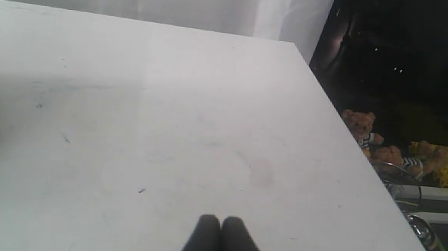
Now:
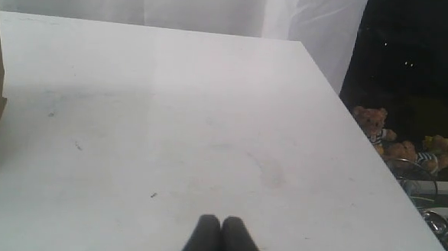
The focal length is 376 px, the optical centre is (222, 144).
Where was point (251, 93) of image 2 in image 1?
[243, 92]
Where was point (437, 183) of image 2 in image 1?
[421, 188]
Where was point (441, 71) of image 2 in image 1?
[429, 78]
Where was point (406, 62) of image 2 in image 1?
[395, 68]
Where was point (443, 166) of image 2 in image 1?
[428, 172]
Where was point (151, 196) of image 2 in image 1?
[139, 192]
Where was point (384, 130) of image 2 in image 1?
[372, 134]
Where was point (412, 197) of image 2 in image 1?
[397, 201]
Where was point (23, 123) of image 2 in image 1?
[10, 114]
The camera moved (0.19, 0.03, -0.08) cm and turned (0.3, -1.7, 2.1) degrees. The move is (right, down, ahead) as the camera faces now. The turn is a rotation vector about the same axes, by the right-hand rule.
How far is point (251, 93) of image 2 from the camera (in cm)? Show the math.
Same point in image 1: (243, 92)
Lens distortion: small
With the camera's turn undone = (243, 92) rotated by (-0.3, 1.7, -2.1) degrees = (252, 93)
Shift in x = 252 - 251 = 1 px, too small to triangulate
Depth ≈ 53.8 cm
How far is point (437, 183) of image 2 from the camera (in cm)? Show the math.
Same point in image 1: (421, 188)
Lens distortion: small
With the camera's turn undone = (421, 188) rotated by (-0.3, 1.7, -2.1) degrees = (437, 183)
Shift in x = 437 - 437 = 0 px, too small to triangulate
Depth ≈ 153.8 cm
